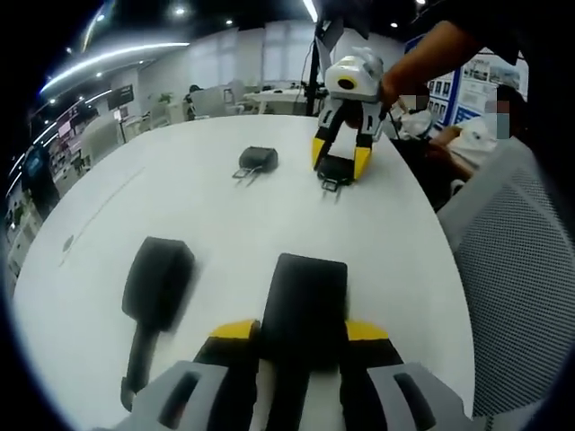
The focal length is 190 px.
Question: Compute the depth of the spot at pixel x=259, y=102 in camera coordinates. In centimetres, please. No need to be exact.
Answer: 221 cm.

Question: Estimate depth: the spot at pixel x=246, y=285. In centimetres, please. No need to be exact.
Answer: 15 cm.

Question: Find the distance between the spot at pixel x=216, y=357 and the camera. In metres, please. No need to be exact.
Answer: 0.06 m.

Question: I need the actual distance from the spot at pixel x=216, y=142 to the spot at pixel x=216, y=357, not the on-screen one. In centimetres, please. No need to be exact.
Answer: 45 cm.

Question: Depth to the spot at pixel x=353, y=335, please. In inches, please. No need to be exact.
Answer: 3 in.

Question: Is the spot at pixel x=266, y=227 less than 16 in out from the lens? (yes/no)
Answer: Yes.

